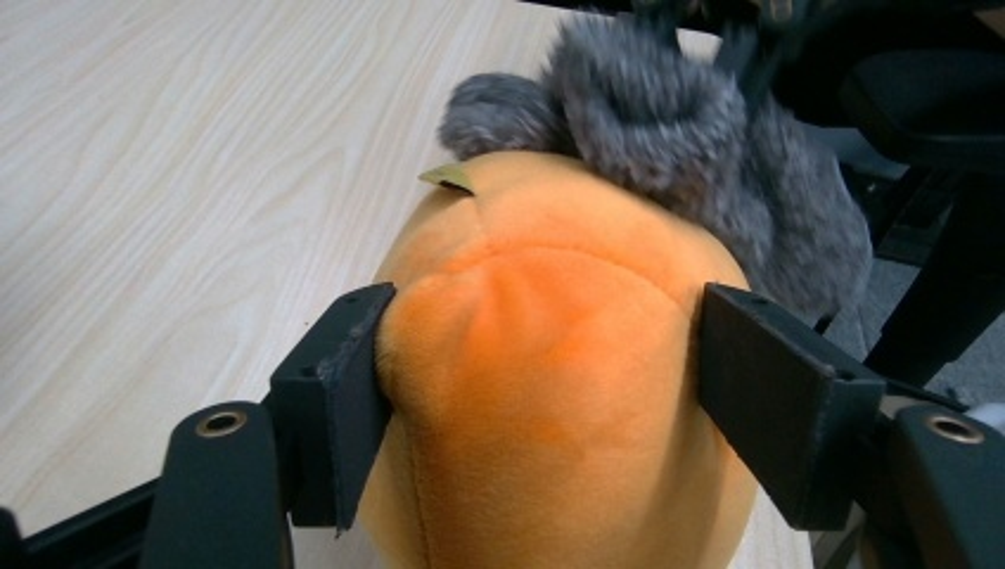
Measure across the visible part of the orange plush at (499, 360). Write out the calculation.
Physical size ≈ 5.6 cm
Edges: (378, 360), (693, 360)
Size in the image = 693 − 378 = 315 px
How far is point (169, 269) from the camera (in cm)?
23.1
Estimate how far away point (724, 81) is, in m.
0.118
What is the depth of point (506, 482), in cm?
8.3
